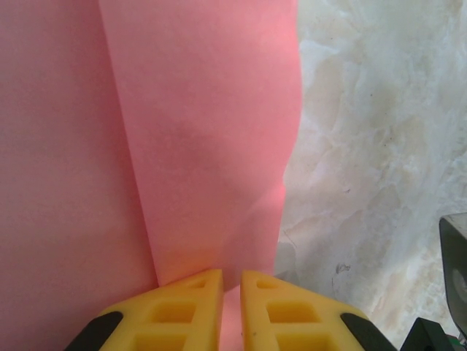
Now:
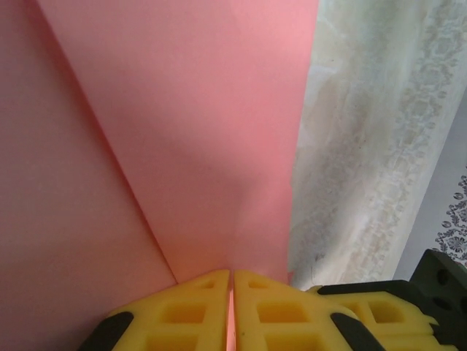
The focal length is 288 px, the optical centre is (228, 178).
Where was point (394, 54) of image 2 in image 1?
[419, 43]
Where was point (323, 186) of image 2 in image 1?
[338, 182]
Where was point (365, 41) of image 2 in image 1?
[374, 23]
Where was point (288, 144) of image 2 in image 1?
[281, 122]
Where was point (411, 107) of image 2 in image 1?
[456, 109]
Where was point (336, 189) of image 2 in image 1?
[356, 189]
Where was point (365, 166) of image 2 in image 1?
[396, 168]
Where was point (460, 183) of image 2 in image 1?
out of view
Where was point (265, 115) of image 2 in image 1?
[246, 85]
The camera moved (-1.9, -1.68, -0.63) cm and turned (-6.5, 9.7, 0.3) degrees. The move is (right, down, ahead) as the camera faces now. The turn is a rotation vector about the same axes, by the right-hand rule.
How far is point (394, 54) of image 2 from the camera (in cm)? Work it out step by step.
Match in image 1: (419, 43)
Lens distortion: small
Corrected for the turn = (419, 43) rotated by (6.5, -9.7, -0.3) degrees = (363, 15)
Shift in y = 15 - 54 = -39 px
Pixels from centre = 15 - 178 = -163 px
Depth = (focal length * move down - pixels from centre * move ahead) / shift = (288 * (-1.68) - (-163) * (-0.63)) / (-39) = (-483.84 - 102.69) / (-39) = -586.53 / (-39) = 15.0 cm
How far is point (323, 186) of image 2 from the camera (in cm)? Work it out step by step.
Match in image 1: (338, 182)
Lens distortion: small
Corrected for the turn = (338, 182) rotated by (6.5, -9.7, -0.3) degrees = (285, 149)
Shift in x = 285 - 323 = -38 px
Pixels from centre = 285 - 228 = 57 px
Depth = (focal length * move right - pixels from centre * move ahead) / shift = (288 * (-1.9) - 57 * (-0.63)) / (-38) = (-547.2 - (-35.91)) / (-38) = -511.29 / (-38) = 13.5 cm
